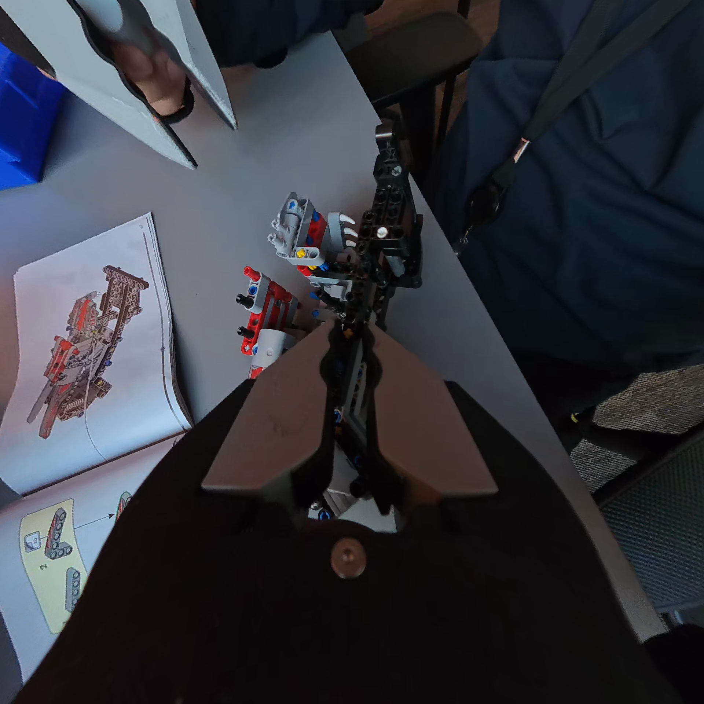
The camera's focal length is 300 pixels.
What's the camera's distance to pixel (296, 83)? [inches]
10.7in
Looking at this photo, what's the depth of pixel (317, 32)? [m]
0.281m
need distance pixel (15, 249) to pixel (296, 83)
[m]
0.294m
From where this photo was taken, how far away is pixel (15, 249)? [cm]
26.4cm
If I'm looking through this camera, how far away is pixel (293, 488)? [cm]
6.8cm
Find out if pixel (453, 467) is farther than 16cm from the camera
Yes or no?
no
